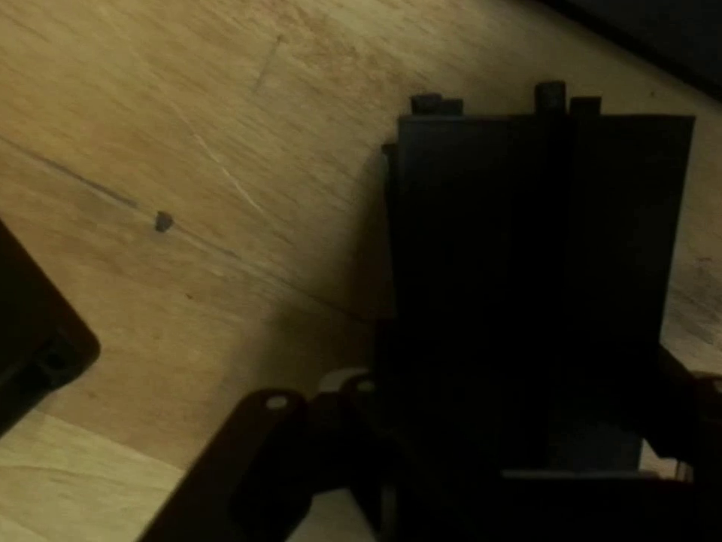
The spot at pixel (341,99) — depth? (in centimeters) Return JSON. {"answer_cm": 15.6}
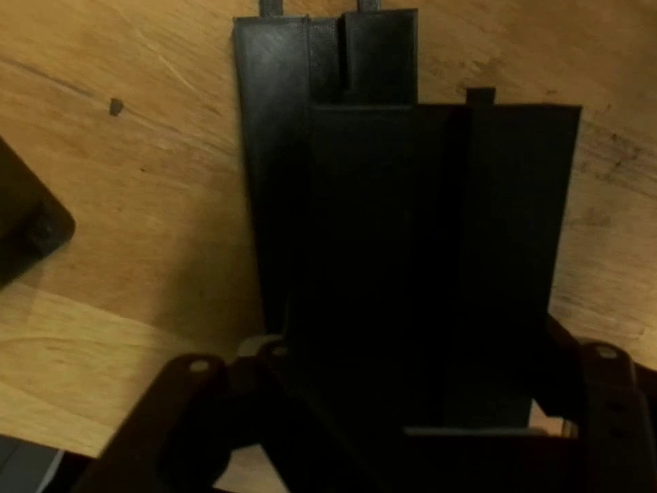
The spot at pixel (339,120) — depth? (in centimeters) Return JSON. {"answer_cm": 12.2}
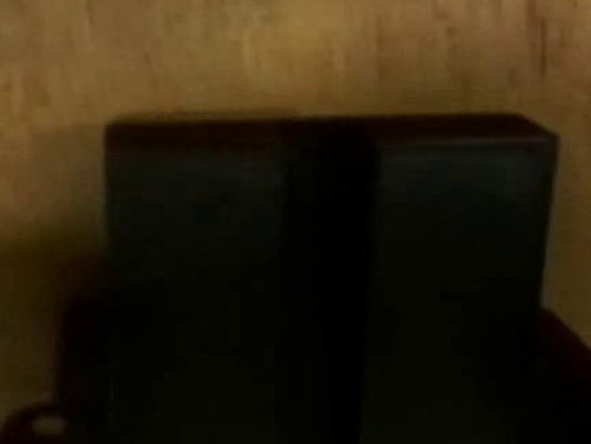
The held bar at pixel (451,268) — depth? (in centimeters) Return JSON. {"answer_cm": 15.2}
